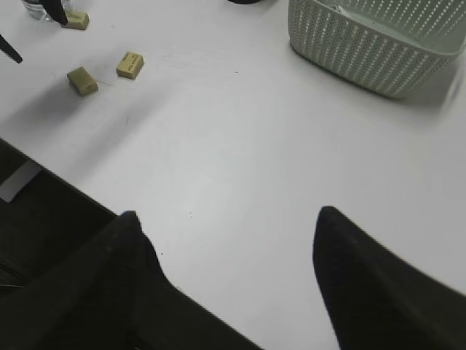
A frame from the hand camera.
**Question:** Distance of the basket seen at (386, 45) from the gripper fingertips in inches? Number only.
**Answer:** 13.4

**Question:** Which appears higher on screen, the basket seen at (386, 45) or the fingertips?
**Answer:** the basket seen at (386, 45)

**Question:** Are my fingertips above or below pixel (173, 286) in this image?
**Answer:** above

